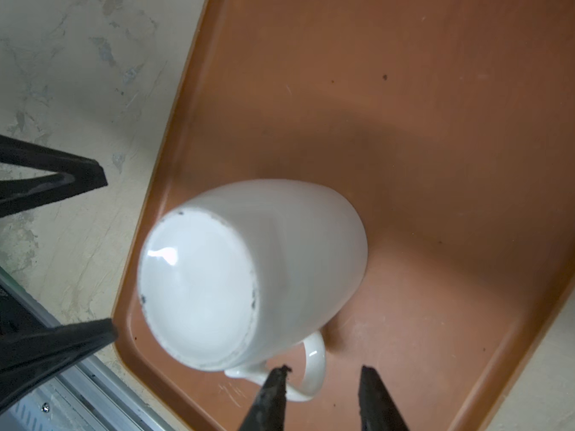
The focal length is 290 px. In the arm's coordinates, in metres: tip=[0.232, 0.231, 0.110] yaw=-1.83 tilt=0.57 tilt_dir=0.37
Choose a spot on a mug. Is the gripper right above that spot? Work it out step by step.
Mug: pixel (255, 257)
Spot straight below the gripper: (371, 308)
Gap right in the picture ≈ -0.018 m
Gap up in the picture ≈ 0.041 m
Picture right, in the arm's axes = (cos(yaw), sin(yaw)) = (cos(-1.83), sin(-1.83)) = (-0.256, -0.967)
Picture up, in the arm's axes = (-sin(yaw), cos(yaw)) = (0.967, -0.256)
Move = gap right * picture right + gap up * picture up = -0.018 * (-0.256, -0.967) + 0.041 * (0.967, -0.256) = (0.044, 0.007) m
Target = tip + move = (0.232, 0.231) + (0.044, 0.007) = (0.276, 0.238) m
Distance to move = sqrt(0.044^2 + 0.007^2) = 0.045 m
Lined up (within 0.02 m)? 0.045 >= 0.02, so no
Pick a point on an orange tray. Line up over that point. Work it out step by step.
Orange tray: pixel (479, 101)
Spot straight below the gripper: (371, 308)
Gap right in the picture ≈ 0.059 m
Gap up in the picture ≈ 0.112 m
Picture right, in the arm's axes = (cos(yaw), sin(yaw)) = (cos(-1.83), sin(-1.83)) = (-0.256, -0.967)
Picture up, in the arm's axes = (-sin(yaw), cos(yaw)) = (0.967, -0.256)
Move = gap right * picture right + gap up * picture up = 0.059 * (-0.256, -0.967) + 0.112 * (0.967, -0.256) = (0.093, -0.086) m
Target = tip + move = (0.232, 0.231) + (0.093, -0.086) = (0.325, 0.145) m
Distance to move = sqrt(0.093^2 + (-0.086)^2) = 0.127 m
Lined up already (within 0.02 m)? 0.127 >= 0.02, so no
